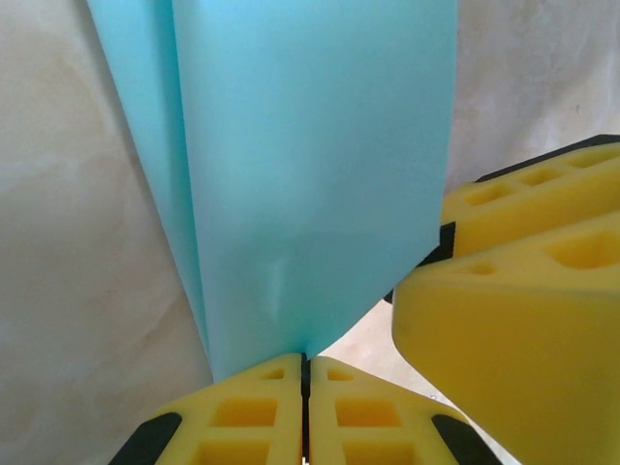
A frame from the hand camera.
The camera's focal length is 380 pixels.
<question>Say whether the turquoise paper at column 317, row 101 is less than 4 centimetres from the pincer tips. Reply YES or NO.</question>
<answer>NO.</answer>
